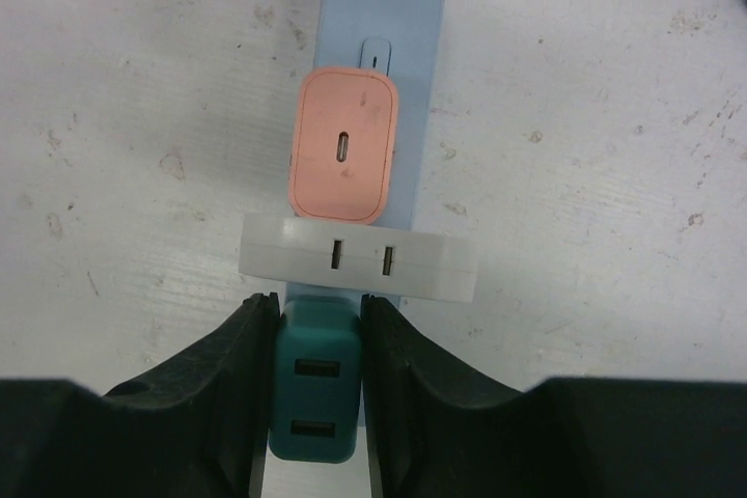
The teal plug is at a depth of 12.5 cm.
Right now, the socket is 9.1 cm from the gripper tips.
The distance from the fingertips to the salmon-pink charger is 5.4 cm.
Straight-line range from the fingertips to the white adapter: 4.1 cm.
